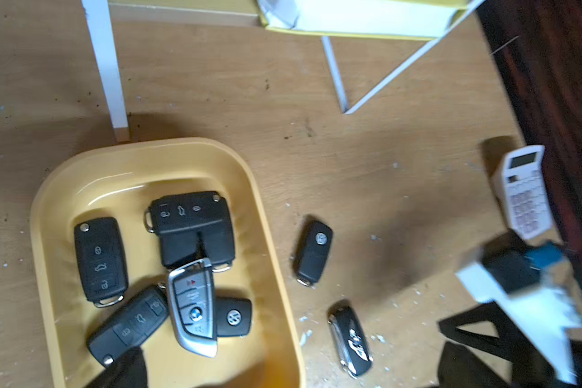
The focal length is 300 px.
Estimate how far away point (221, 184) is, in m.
0.328
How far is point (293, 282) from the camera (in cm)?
34.4
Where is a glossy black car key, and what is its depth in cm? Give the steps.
Position in the image: (310, 260)
Edges: (303, 283), (322, 223)
Apparent size = √((322 - 303)² + (283 - 223)²) = 63 px
Actual size ≈ 6.8 cm
Depth = focal length × actual size / apparent size = 300 × 6.8 / 63 = 32.4 cm
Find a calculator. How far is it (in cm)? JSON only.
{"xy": [519, 183], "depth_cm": 53.3}
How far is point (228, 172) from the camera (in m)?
0.304
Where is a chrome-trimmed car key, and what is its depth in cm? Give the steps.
Position in the image: (189, 281)
Edges: (170, 310), (214, 307)
Apparent size = √((214 - 170)² + (310 - 307)²) = 44 px
Actual size ≈ 3.7 cm
Depth = focal length × actual size / apparent size = 300 × 3.7 / 44 = 25.2 cm
